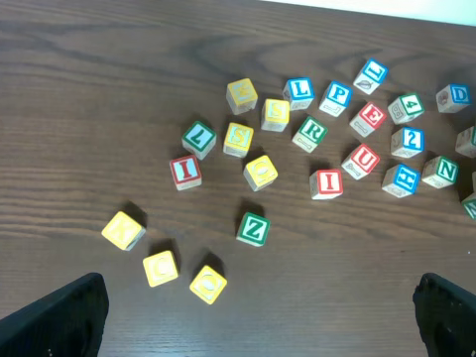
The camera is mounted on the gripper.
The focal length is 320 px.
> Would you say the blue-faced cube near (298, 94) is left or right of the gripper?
right
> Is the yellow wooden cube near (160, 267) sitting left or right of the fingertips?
left
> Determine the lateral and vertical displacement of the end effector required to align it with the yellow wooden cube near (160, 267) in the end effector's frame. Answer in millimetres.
102 millimetres to the left, then 158 millimetres down
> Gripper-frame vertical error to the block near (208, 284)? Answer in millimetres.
177 millimetres down
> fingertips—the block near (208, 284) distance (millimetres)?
261 millimetres
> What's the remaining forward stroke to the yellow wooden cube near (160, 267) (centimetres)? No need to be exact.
19 centimetres
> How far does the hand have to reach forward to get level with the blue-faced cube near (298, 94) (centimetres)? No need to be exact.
35 centimetres
